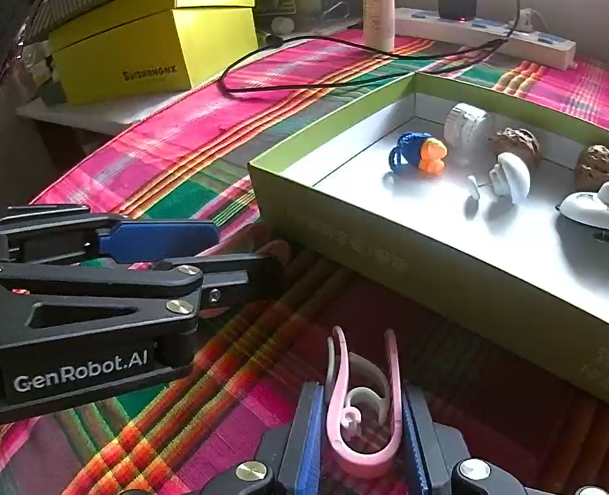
Prompt: How far does pixel (502,4) lie from the point of view of this shot? Use cm. Leave out the unit.
Response: 45.6

Prompt: If you stretched a string from pixel (502,4) straight to pixel (572,32), how long would it be? Use cm. Leave out the unit.
Response: 11.1

Prompt: What is the depth value of pixel (194,378)? Use cm. Leave out the unit.
Response: 14.1

Prompt: Can you tell how far pixel (572,32) is from the camera? Use cm. Leave out the unit.
Response: 40.9

